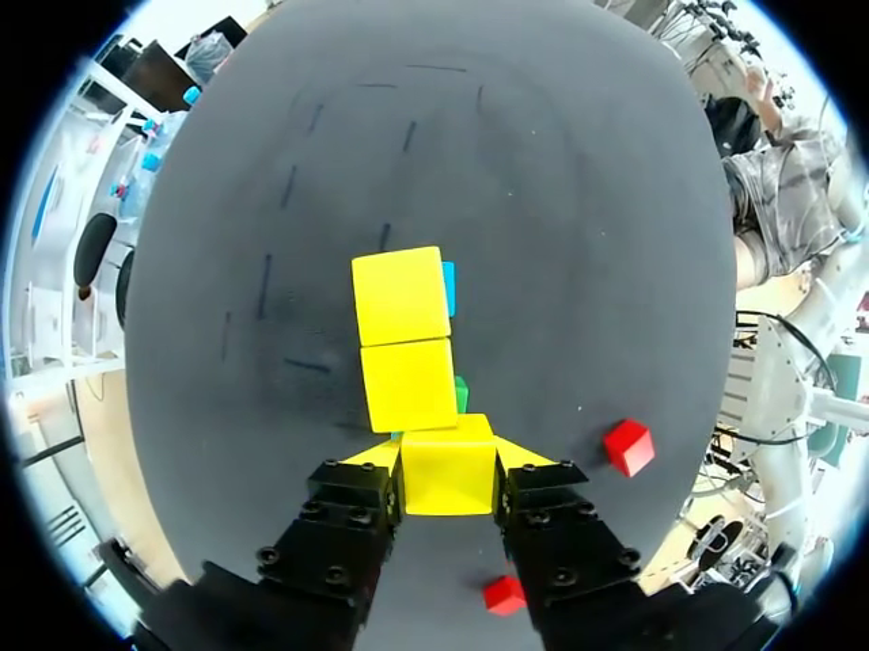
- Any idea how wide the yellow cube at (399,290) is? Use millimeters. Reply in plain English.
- The breadth of the yellow cube at (399,290) is about 30 millimeters.
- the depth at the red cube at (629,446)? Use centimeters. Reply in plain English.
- Seen from the camera, the red cube at (629,446) lies at a depth of 16.6 centimeters.
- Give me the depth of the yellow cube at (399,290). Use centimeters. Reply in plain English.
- The camera is separated from the yellow cube at (399,290) by 9.3 centimeters.
